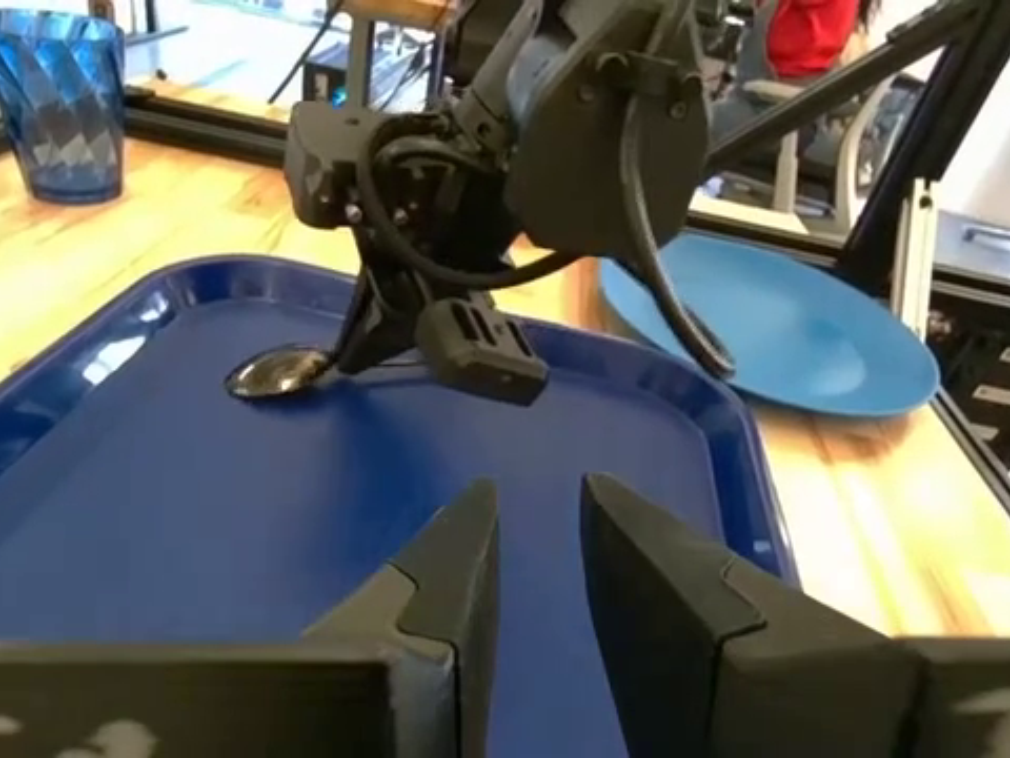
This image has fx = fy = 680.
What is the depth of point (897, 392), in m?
0.436
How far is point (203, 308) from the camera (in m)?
0.406
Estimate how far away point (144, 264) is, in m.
0.440
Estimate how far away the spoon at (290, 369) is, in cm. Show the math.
Actual size ~ 5.4 cm
Opposite edges: (226, 386), (330, 360)
Apparent size = sqrt((330 - 226)**2 + (386 - 360)**2) = 107 px
Depth = focal length * actual size / apparent size = 680 * 5.4 / 107 = 34.3 cm
